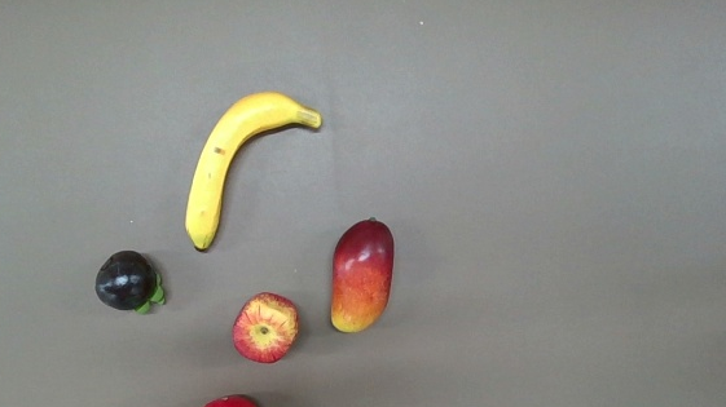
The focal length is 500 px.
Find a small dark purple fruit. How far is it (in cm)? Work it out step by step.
Position in the image: (127, 281)
Opposite edges: (112, 308), (140, 254)
Apparent size = sqrt((140 - 112)**2 + (308 - 254)**2) = 61 px
True size ~ 6.3 cm
Depth = focal length * true size / apparent size = 500 * 6.3 / 61 = 51.6 cm
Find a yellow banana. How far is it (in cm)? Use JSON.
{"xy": [225, 158], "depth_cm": 51.3}
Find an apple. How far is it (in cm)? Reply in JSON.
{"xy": [265, 328], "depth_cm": 51.0}
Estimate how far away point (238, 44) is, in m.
0.52
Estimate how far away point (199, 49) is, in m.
0.52
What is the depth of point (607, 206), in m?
0.56
